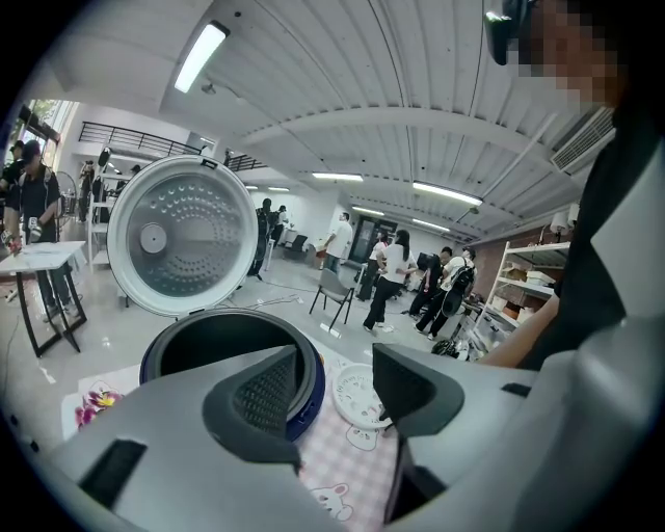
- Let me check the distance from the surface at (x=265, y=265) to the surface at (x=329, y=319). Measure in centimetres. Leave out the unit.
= 210.0
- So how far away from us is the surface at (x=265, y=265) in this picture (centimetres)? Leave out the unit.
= 355.0
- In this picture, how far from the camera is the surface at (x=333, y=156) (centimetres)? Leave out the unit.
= 291.7
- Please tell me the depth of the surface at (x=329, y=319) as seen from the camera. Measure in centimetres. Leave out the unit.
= 239.3
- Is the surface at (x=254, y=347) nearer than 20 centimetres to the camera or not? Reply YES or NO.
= NO
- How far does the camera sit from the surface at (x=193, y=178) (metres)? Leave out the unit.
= 0.182
